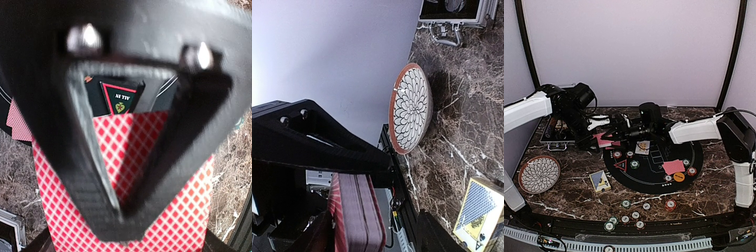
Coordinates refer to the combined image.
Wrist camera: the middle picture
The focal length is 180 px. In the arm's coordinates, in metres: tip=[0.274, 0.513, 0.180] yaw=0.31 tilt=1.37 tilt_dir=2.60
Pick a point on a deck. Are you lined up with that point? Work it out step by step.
Deck: pixel (352, 224)
Where the gripper would land if lowered straight down: (375, 221)
Error right in the image ~ 0.034 m (measured parallel to the ground, though from here the point appears left of the landing spot)
Error up in the image ~ 0.004 m
Image right, in the arm's axes = (cos(yaw), sin(yaw)) = (cos(0.31), sin(0.31)) = (0.952, 0.305)
Image up, in the arm's axes = (-sin(yaw), cos(yaw)) = (-0.305, 0.952)
Move = error right * image right + error up * image up = 0.034 * (0.952, 0.305) + 0.004 * (-0.305, 0.952) = (0.031, 0.014) m
Goal = tip + move = (0.274, 0.513) + (0.031, 0.014) = (0.305, 0.527) m
Distance to move = sqrt(0.031**2 + 0.014**2) = 0.034 m
Lined up (within 0.02 m)? 0.034 >= 0.02, so no
